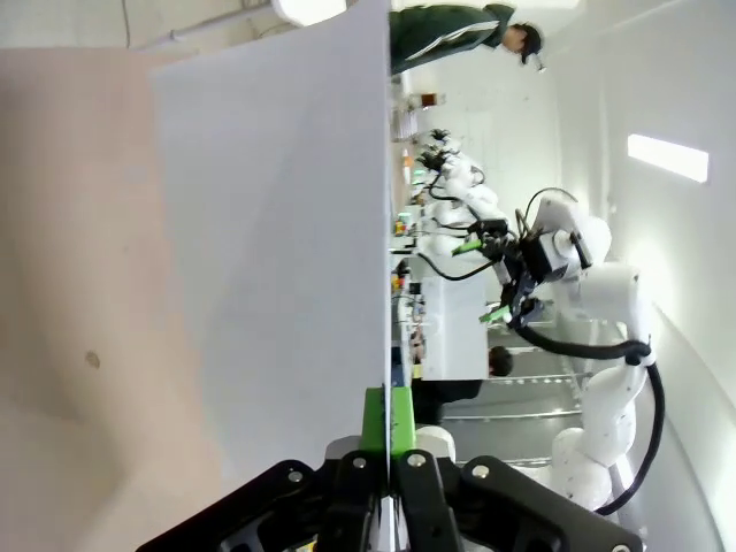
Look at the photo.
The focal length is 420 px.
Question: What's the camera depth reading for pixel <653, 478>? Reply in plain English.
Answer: Pixel <653, 478> sits 2.43 metres from the camera.

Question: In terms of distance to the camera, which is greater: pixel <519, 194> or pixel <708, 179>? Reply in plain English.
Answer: Out of pixel <519, 194> and pixel <708, 179>, the one further from the camera is pixel <519, 194>.

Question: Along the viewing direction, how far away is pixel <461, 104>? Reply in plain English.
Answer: In camera coordinates, pixel <461, 104> has a depth of 4.33 metres.

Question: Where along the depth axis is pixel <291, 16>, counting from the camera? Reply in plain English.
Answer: The range from the camera to pixel <291, 16> is 0.69 metres.

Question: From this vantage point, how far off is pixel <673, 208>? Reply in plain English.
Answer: The picture puts pixel <673, 208> at a depth of 2.29 metres.

